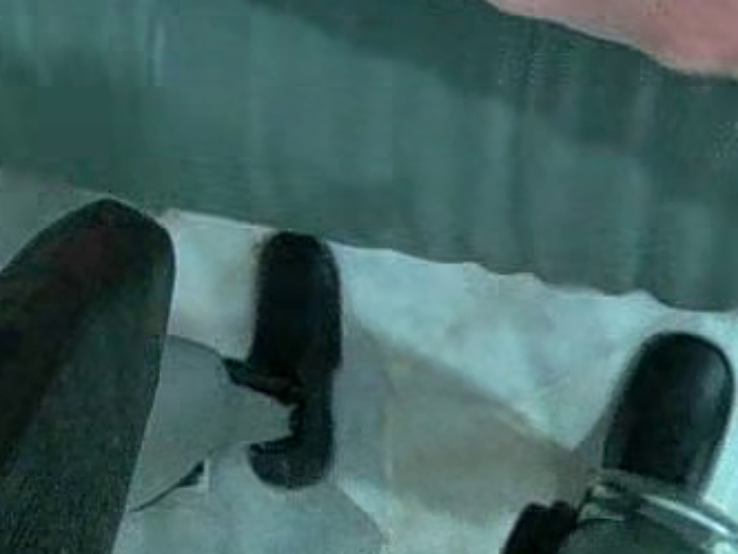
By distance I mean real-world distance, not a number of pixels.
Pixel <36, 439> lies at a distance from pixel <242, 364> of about 60.7 cm.
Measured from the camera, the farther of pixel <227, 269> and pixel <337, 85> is pixel <227, 269>.
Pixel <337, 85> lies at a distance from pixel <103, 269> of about 12.9 cm.
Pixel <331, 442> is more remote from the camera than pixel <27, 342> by 62.3 cm.
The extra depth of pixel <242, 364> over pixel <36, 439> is 60.2 cm.
